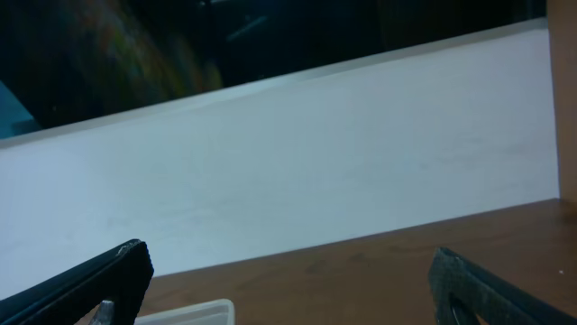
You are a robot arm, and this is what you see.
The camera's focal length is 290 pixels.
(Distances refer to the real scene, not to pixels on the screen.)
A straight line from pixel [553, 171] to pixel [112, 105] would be 38 inches long.
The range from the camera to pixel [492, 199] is 25 inches.
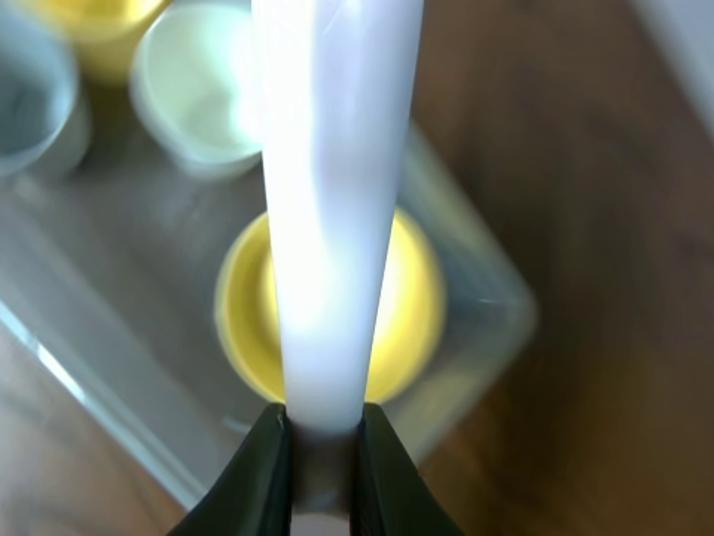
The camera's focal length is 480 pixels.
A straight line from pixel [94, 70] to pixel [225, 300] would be 6 inches long.
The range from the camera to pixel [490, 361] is 14 inches.
